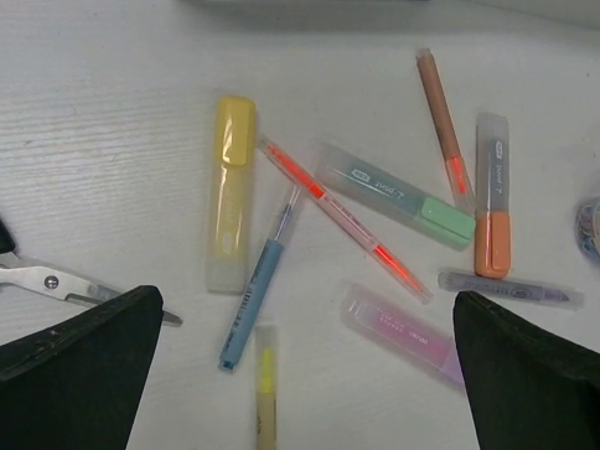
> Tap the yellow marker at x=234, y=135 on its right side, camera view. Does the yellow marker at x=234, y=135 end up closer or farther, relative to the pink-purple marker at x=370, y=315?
farther
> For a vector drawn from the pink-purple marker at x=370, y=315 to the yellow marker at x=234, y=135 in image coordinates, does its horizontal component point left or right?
left
